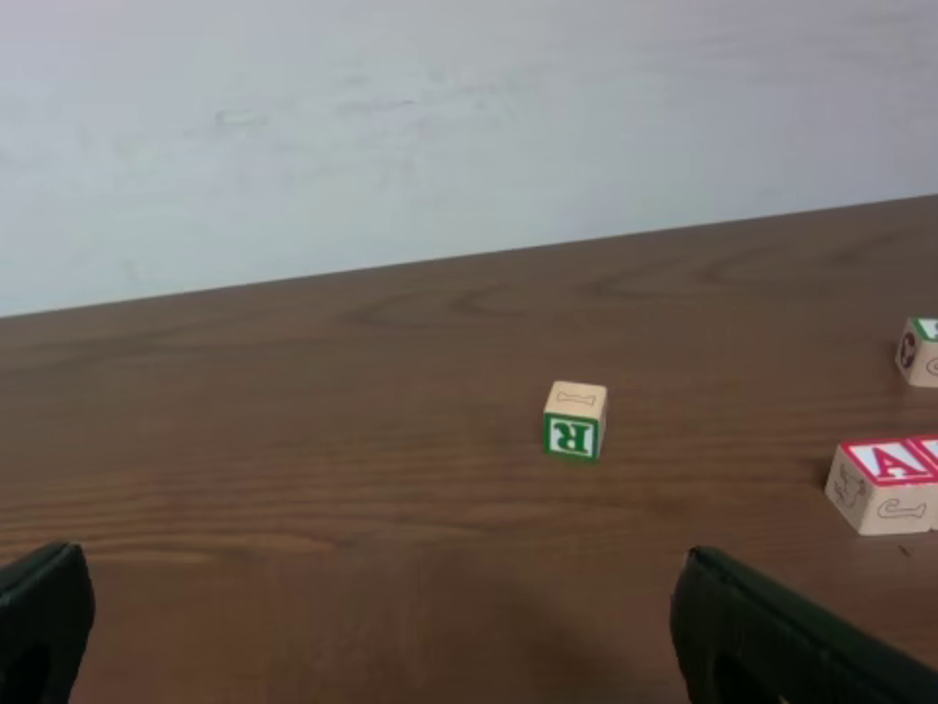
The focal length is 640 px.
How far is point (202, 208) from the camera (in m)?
0.61
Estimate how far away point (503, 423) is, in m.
0.39
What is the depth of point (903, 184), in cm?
60.3
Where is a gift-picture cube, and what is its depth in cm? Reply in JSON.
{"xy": [886, 482], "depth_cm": 26.8}
